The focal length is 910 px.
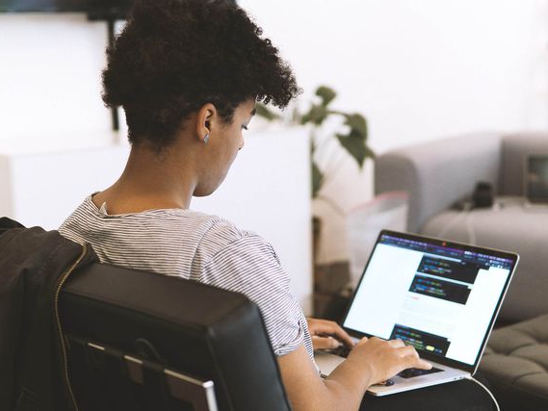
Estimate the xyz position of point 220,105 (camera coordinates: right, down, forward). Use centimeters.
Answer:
(-8, -14, 129)

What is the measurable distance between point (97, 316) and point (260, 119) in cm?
268

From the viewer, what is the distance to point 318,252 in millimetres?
3943

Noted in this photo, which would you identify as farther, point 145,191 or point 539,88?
point 539,88

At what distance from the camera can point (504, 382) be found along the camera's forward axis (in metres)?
2.00

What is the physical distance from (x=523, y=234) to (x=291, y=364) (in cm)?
226

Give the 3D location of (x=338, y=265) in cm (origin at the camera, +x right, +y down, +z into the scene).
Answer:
(30, 28, 421)

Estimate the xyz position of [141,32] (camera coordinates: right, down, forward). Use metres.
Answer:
(-0.19, -0.25, 1.30)

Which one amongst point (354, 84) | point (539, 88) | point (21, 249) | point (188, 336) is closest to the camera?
point (188, 336)

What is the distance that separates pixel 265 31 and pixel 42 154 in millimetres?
1498

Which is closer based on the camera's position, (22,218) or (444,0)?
(22,218)

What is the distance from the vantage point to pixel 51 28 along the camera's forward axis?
3.19 metres

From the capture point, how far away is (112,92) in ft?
4.43

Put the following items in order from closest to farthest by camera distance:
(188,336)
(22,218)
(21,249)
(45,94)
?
(188,336), (21,249), (22,218), (45,94)

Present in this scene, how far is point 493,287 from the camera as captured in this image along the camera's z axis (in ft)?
5.52

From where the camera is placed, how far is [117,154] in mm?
2816

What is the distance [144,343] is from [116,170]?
1822mm

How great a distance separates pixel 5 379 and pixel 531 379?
1.22 m

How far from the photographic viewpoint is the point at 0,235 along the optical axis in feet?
4.24

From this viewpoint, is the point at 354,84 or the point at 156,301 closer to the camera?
the point at 156,301

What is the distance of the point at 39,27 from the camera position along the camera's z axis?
316 cm

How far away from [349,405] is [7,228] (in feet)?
1.82

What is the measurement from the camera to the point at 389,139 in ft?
14.7
